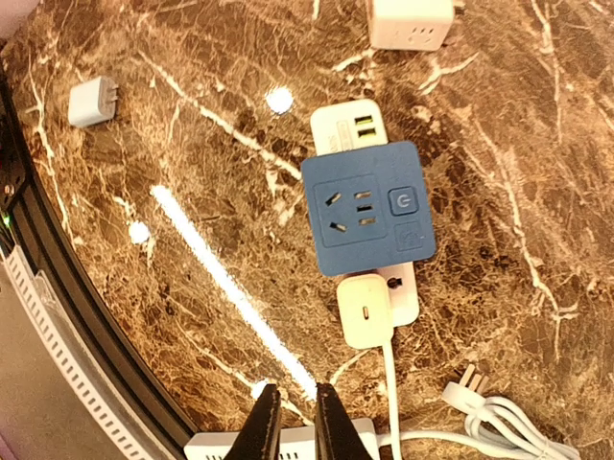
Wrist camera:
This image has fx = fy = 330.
Q: If a fog effect that thickens with distance were added to this image, which of the blue socket adapter or the white power strip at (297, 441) would stay more clearly visible?
A: the white power strip
Q: Suppose we store range-from-camera for the white power strip and the blue socket adapter. Which gets the minimum of the two ranges, the blue socket adapter or the white power strip?
A: the white power strip
